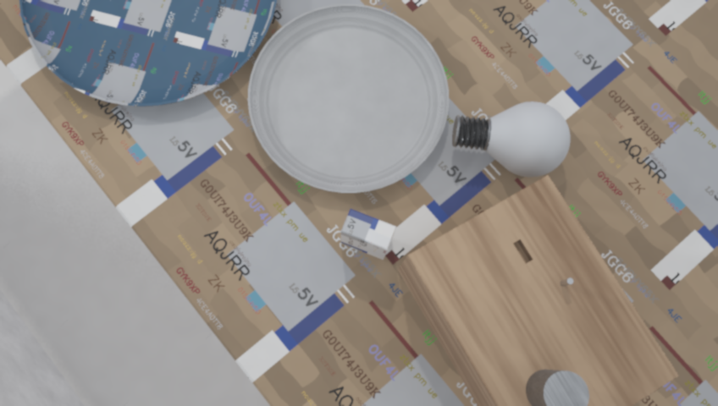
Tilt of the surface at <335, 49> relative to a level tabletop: 0 degrees
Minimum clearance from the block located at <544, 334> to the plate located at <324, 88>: 0.059 m
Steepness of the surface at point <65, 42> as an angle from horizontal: 1 degree
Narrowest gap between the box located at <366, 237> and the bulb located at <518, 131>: 0.083 m
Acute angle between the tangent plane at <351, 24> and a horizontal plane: 28 degrees
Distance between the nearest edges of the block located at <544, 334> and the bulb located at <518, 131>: 0.013 m
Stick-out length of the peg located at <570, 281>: 0.015 m
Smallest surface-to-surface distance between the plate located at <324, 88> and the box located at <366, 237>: 0.020 m
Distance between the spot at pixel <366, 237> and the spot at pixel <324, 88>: 0.146 m
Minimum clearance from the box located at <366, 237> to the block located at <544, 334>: 0.014 m
